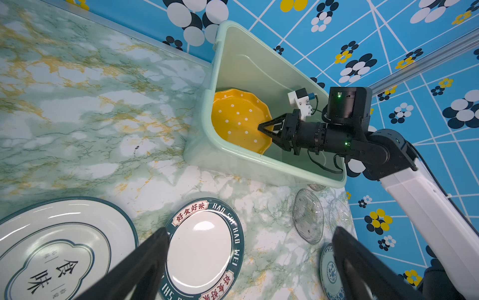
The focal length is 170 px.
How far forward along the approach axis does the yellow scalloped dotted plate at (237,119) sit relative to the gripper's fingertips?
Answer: about 340 mm
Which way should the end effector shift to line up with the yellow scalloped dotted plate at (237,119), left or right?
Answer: left
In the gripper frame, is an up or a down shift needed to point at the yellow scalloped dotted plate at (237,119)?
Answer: down
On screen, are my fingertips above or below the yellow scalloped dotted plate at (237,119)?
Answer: below
